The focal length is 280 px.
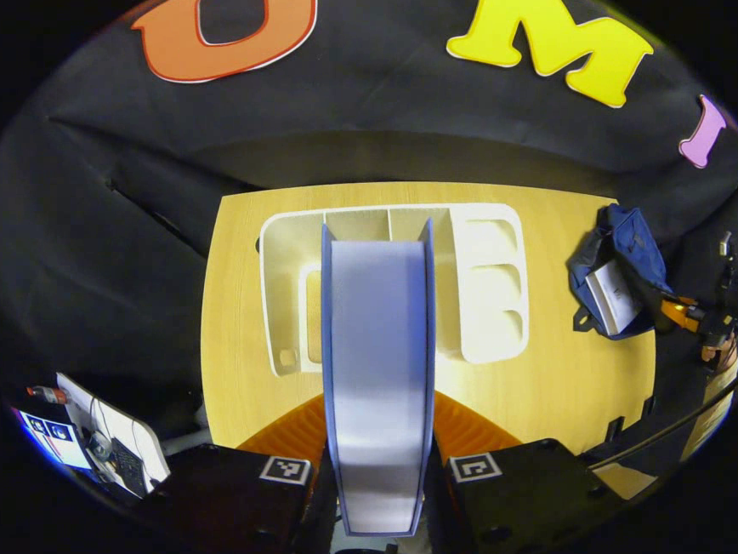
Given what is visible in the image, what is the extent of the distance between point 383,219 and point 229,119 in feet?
0.97

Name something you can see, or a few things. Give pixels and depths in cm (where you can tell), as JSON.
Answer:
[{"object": "blue schoolbag", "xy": [630, 242]}, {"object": "white book", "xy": [609, 294], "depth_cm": 37.3}, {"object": "wooden table", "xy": [562, 391], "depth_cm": 38.4}, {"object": "cream bookshelf", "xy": [490, 289], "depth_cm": 30.1}]

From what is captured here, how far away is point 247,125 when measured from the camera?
32.0 cm

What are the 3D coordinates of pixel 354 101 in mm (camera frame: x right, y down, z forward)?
(-23, -275, 299)

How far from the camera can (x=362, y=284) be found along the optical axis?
0.347 feet

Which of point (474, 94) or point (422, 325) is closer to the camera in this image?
point (422, 325)

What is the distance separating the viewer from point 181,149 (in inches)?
13.17

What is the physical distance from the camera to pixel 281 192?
510 millimetres

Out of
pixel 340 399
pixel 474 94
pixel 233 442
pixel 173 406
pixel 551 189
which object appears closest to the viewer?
pixel 340 399

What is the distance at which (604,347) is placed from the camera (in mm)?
399

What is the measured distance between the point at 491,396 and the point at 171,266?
87.0 cm

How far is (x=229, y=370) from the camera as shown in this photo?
410 mm

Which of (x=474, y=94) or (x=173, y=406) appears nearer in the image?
(x=474, y=94)

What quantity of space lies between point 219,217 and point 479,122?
535mm

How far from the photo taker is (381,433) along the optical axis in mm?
92

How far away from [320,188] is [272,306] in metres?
0.31

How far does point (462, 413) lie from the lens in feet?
0.35

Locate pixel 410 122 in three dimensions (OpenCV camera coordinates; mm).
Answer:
(59, -264, 339)
